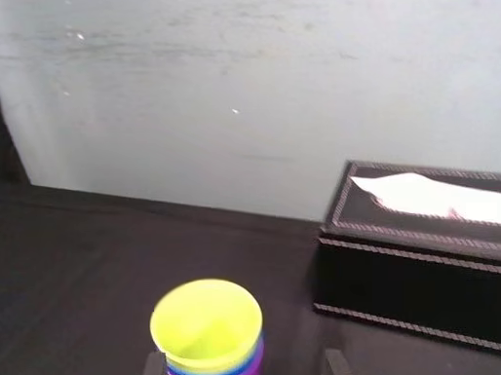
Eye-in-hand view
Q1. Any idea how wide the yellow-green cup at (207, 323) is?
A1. about 6 cm

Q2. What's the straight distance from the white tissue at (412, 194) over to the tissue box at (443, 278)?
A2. about 7 cm

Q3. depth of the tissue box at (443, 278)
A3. about 28 cm

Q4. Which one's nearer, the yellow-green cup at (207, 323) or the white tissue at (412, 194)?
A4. the yellow-green cup

